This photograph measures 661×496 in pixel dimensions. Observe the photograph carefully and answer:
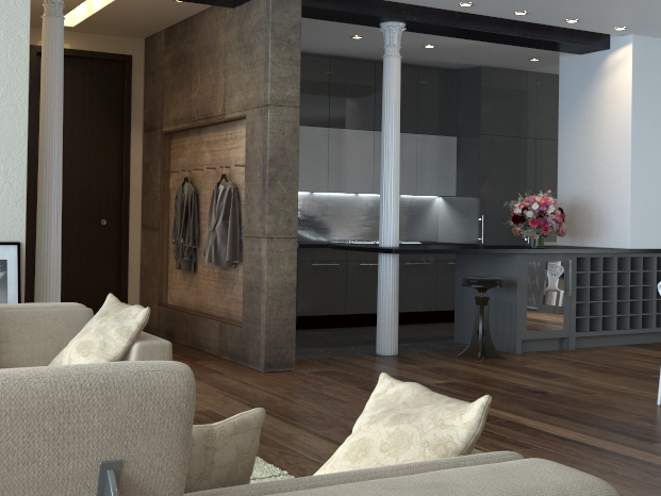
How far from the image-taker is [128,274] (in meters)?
9.62

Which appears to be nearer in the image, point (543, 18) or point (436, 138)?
point (543, 18)

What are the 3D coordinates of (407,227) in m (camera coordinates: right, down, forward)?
(0.93, -0.25, 11.48)

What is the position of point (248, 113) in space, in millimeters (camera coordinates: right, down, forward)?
(-649, -1066, 7423)

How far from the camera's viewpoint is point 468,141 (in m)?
11.2

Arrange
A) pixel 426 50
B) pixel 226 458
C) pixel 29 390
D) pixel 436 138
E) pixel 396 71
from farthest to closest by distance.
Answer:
pixel 436 138
pixel 426 50
pixel 396 71
pixel 226 458
pixel 29 390

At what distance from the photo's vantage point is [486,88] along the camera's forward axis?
11030 mm

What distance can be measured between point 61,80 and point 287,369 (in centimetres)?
274

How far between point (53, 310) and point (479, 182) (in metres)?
7.02

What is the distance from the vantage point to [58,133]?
6753 millimetres

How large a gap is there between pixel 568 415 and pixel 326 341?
3581 millimetres

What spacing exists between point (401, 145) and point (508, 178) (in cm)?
136

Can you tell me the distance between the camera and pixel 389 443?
232 cm

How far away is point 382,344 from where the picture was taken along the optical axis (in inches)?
325

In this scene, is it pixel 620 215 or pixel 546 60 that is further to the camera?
pixel 546 60

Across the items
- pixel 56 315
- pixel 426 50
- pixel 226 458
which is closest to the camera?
pixel 226 458

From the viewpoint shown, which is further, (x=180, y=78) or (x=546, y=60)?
(x=546, y=60)

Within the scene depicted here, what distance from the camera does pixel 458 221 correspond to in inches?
448

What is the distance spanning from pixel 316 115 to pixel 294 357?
3.84 metres

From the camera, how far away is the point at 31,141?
908 centimetres

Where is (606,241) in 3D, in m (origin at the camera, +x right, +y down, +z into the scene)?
(2.71, -0.07, 9.35)

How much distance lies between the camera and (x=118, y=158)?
9.62 meters

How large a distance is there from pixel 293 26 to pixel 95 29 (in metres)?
2.87
